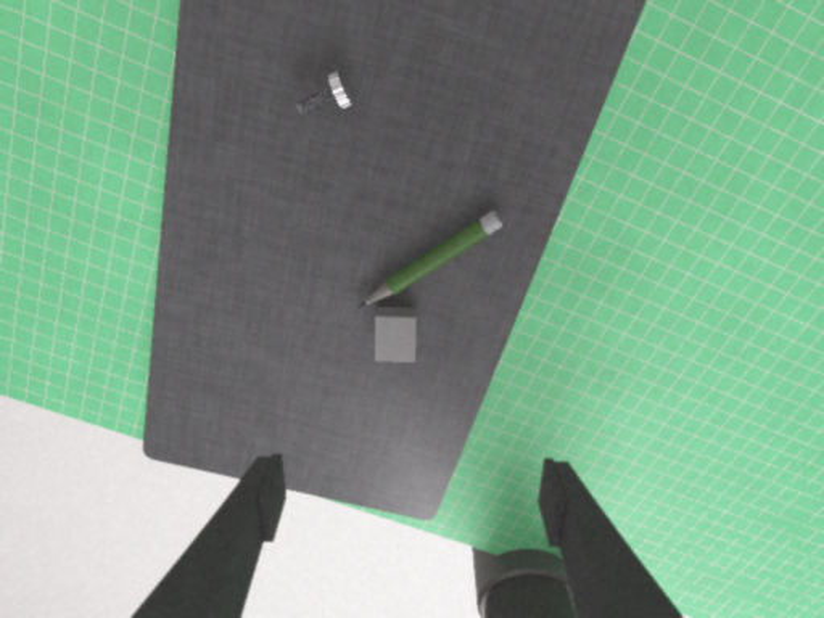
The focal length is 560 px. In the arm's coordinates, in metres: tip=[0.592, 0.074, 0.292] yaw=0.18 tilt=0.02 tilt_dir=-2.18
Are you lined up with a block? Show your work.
Block: at (395, 333)
Where the gripper would land: (420, 213)
Gap right in the image ≈ -0.015 m
Gap up in the image ≈ -0.080 m
Image right, in the arm's axes = (cos(yaw), sin(yaw)) = (cos(0.18), sin(0.18)) = (0.984, 0.179)
Image up, in the arm's axes = (-sin(yaw), cos(yaw)) = (-0.179, 0.984)
Move = gap right × image right + gap up × image up = -0.015 × (0.984, 0.179) + (-0.080) × (-0.179, 0.984) = (0.000, -0.081) m
Target = tip + move = (0.592, 0.074) + (0.000, -0.081) = (0.592, -0.007) m
Distance to move = √(0.000² + (-0.081)²) = 0.081 m
Lined up (within 0.02 m)? 0.081 ≥ 0.02, so no
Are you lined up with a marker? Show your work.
Marker: at (436, 256)
Where the gripper would land: (420, 213)
Gap right in the image ≈ 0.012 m
Gap up in the image ≈ -0.025 m
Image right, in the arm's axes = (cos(yaw), sin(yaw)) = (cos(0.18), sin(0.18)) = (0.984, 0.179)
Image up, in the arm's axes = (-sin(yaw), cos(yaw)) = (-0.179, 0.984)
Move = gap right × image right + gap up × image up = 0.012 × (0.984, 0.179) + (-0.025) × (-0.179, 0.984) = (0.016, -0.022) m
Target = tip + move = (0.592, 0.074) + (0.016, -0.022) = (0.608, 0.052) m
Distance to move = √(0.016² + (-0.022)²) = 0.027 m
Lined up (within 0.02 m)? 0.027 ≥ 0.02, so no
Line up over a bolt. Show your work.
Bolt: at (327, 95)
Where the gripper would land: (420, 213)
Gap right in the image ≈ -0.053 m
Gap up in the image ≈ 0.071 m
Image right, in the arm's axes = (cos(yaw), sin(yaw)) = (cos(0.18), sin(0.18)) = (0.984, 0.179)
Image up, in the arm's axes = (-sin(yaw), cos(yaw)) = (-0.179, 0.984)
Move = gap right × image right + gap up × image up = -0.053 × (0.984, 0.179) + 0.071 × (-0.179, 0.984) = (-0.065, 0.060) m
Target = tip + move = (0.592, 0.074) + (-0.065, 0.060) = (0.527, 0.134) m
Distance to move = √((-0.065)² + 0.060²) = 0.088 m
Lined up already (within 0.02 m)? 0.088 ≥ 0.02, so no
